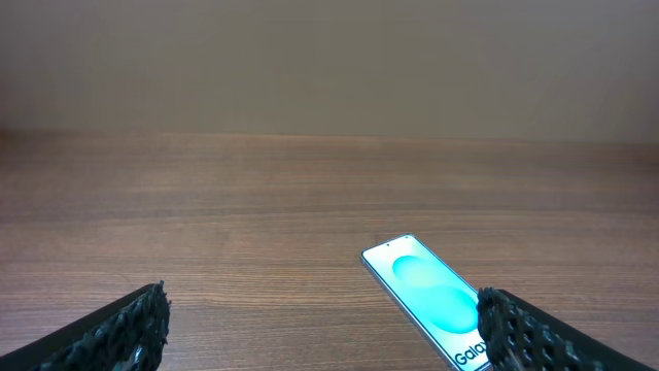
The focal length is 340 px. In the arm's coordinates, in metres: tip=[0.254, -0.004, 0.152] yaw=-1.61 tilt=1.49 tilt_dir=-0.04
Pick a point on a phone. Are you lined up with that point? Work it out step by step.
Phone: pixel (436, 298)
Spot straight below the gripper: below the picture
Offset right in the picture ≈ 0.103 m
Offset up in the picture ≈ 0.143 m
Picture right, in the arm's axes = (cos(yaw), sin(yaw)) = (cos(-1.61), sin(-1.61)) = (-0.039, -0.999)
Picture up, in the arm's axes = (-sin(yaw), cos(yaw)) = (0.999, -0.039)
Move = offset right × picture right + offset up × picture up = 0.103 × (-0.039, -0.999) + 0.143 × (0.999, -0.039) = (0.139, -0.108) m
Target = tip + move = (0.254, -0.004) + (0.139, -0.108) = (0.393, -0.112) m
Distance to move = √(0.139² + (-0.108)²) = 0.176 m
Lined up (within 0.02 m)? 0.176 ≥ 0.02, so no
